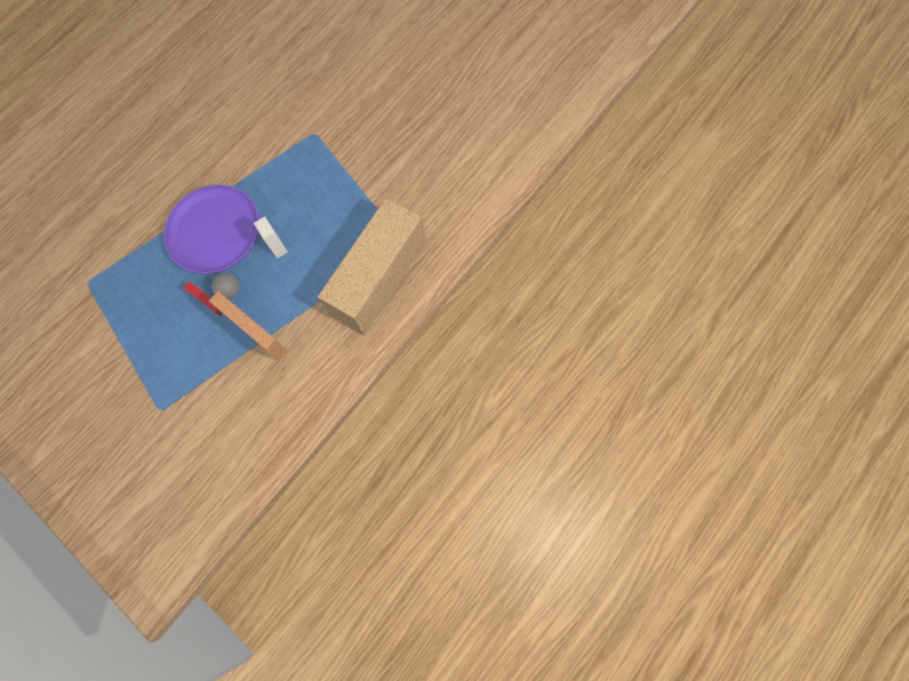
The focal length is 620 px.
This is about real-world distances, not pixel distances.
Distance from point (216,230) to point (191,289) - 10.2 centimeters
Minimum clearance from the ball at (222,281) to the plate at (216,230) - 0.8 centimeters
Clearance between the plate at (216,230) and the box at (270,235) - 1.4 centimeters
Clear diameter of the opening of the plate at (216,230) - 13.7 centimeters
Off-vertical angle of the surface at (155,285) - 90 deg
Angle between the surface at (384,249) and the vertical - 90 deg
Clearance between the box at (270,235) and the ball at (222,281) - 6.2 centimeters
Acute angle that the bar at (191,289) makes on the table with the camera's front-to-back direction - 49 deg
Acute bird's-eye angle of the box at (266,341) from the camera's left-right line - 38 deg
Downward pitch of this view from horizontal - 74 deg
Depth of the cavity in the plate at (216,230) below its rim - 1.3 centimeters
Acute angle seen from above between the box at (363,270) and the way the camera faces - 36 deg
